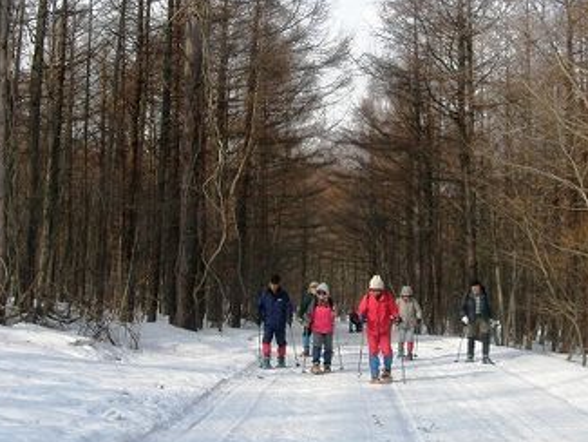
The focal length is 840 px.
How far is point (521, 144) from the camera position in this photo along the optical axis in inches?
801

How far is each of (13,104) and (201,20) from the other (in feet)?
18.7

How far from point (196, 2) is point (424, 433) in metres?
14.0

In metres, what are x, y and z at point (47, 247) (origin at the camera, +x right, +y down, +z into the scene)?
(-5.36, 0.57, 18.98)

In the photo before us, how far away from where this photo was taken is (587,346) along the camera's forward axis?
2235 cm

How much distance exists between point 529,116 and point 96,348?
10436mm

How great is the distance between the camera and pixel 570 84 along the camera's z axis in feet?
45.9

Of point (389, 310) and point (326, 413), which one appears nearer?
point (326, 413)

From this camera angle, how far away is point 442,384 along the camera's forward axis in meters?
13.1

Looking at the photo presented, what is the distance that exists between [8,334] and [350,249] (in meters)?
36.3

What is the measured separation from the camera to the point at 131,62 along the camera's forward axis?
30534mm

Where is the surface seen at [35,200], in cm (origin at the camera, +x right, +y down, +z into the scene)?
(-671, -55, 2260)

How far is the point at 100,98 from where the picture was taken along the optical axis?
34109 mm

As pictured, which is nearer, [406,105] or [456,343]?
[456,343]

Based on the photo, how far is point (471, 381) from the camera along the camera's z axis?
13554 millimetres

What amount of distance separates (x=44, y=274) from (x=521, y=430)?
12042 mm

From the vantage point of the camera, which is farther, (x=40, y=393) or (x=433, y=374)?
(x=433, y=374)

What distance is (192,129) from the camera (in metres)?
22.0

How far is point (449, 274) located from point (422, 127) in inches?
516

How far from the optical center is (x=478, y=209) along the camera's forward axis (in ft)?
89.8

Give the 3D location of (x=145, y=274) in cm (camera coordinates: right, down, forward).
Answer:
(-484, 175, 2825)

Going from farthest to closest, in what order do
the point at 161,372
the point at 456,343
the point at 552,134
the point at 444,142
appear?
1. the point at 444,142
2. the point at 456,343
3. the point at 552,134
4. the point at 161,372

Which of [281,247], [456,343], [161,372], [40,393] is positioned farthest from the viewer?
[281,247]
